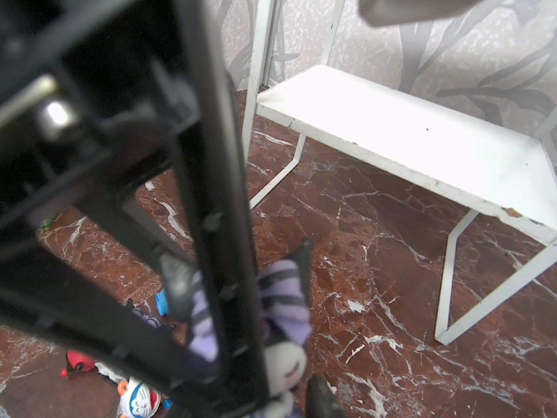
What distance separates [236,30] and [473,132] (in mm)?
611

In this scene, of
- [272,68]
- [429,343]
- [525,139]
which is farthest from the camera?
[272,68]

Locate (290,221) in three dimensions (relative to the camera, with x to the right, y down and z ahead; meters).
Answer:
(0.015, 0.019, 0.430)

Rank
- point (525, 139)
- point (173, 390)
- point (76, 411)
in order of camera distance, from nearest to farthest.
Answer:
point (173, 390) → point (76, 411) → point (525, 139)

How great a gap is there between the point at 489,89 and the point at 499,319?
14.66 inches

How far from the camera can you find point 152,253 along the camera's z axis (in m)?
0.097

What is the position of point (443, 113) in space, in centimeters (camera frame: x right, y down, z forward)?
(20.2, -11.0, 38.1)

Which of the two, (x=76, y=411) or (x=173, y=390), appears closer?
(x=173, y=390)

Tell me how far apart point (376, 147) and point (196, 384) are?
256 mm

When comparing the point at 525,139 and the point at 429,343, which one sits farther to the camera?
the point at 525,139

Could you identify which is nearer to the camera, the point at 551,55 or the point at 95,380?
the point at 95,380

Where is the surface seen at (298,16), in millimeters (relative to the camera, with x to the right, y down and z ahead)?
(43, -442, 734)

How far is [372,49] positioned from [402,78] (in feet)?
0.287

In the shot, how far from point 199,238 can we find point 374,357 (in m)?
0.314

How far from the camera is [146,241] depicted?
9.6 cm

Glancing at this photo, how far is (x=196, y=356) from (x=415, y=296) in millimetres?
372

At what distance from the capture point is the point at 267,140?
1.950ft

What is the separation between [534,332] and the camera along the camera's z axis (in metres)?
0.377

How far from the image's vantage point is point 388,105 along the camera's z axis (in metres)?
0.366

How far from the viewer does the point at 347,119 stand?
12.25 inches

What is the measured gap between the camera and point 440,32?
56.1cm

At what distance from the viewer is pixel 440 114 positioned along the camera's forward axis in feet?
1.242

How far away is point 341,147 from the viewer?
278 mm
